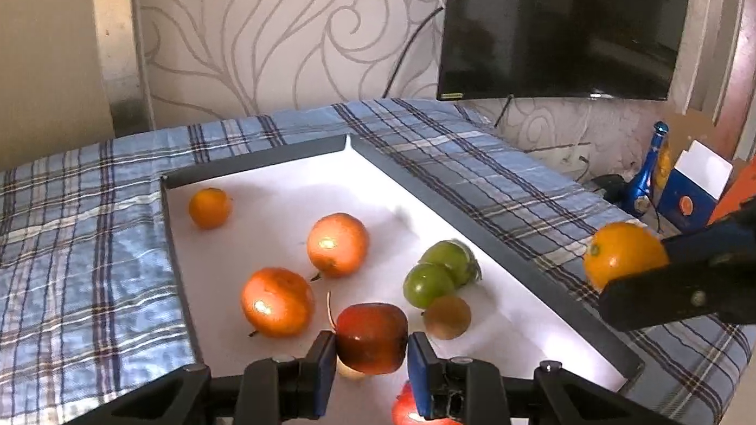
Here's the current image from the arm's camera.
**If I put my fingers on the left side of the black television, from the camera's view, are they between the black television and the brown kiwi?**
yes

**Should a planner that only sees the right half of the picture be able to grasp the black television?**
yes

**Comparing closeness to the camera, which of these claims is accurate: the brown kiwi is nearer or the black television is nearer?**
the brown kiwi is nearer

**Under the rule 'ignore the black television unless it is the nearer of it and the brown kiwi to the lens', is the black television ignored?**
yes

